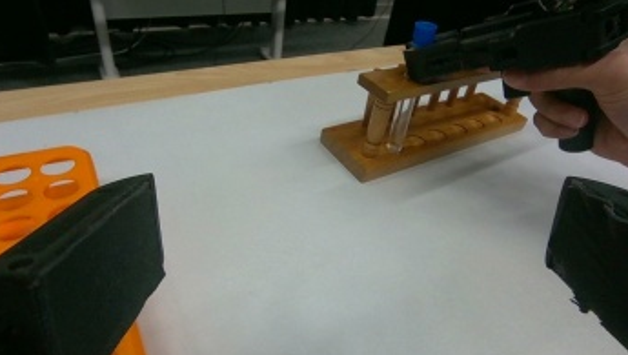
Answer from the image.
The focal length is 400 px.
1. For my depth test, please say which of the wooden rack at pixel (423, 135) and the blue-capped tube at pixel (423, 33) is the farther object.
For the wooden rack at pixel (423, 135) versus the blue-capped tube at pixel (423, 33), the deeper object is the wooden rack.
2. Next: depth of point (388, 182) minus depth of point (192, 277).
With point (192, 277) set to zero depth, point (388, 182) sits at 0.099 m.
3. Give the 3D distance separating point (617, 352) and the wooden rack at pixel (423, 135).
The Euclidean distance from point (617, 352) to the wooden rack at pixel (423, 135) measures 0.221 m.
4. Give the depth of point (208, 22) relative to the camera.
The z-distance from the camera to point (208, 22) is 2.164 m.
